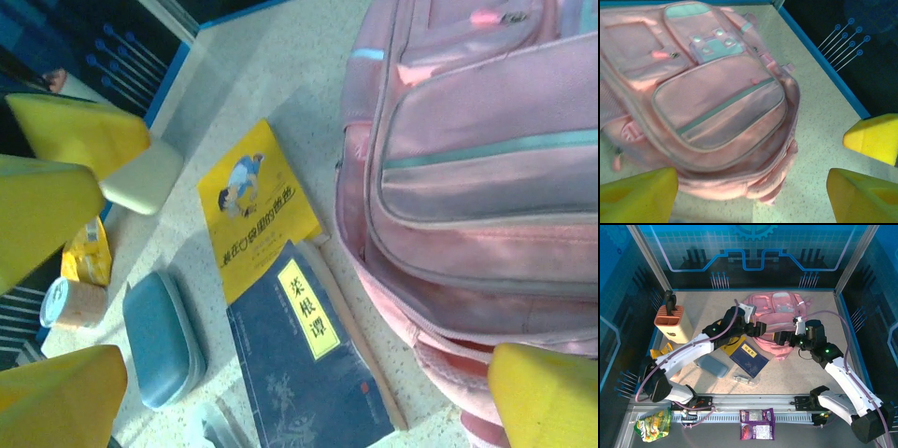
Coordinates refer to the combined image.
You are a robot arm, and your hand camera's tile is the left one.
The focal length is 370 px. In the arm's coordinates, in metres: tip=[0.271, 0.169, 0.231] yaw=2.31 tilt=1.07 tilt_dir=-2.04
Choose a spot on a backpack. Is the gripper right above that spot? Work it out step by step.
Backpack: at (487, 177)
Spot straight below the gripper: (457, 399)
Error right in the picture ≈ 0.050 m
Error up in the picture ≈ 0.123 m
Picture right, in the arm's axes = (cos(yaw), sin(yaw)) = (cos(2.31), sin(2.31)) = (-0.674, 0.739)
Picture up, in the arm's axes = (-sin(yaw), cos(yaw)) = (-0.739, -0.674)
Move = error right × picture right + error up × picture up = 0.050 × (-0.674, 0.739) + 0.123 × (-0.739, -0.674) = (-0.125, -0.046) m
New position = tip + move = (0.271, 0.169) + (-0.125, -0.046) = (0.146, 0.123) m
Length of the move = √((-0.125)² + (-0.046)²) = 0.133 m
Lined up (within 0.02 m)? 0.133 ≥ 0.02, so no
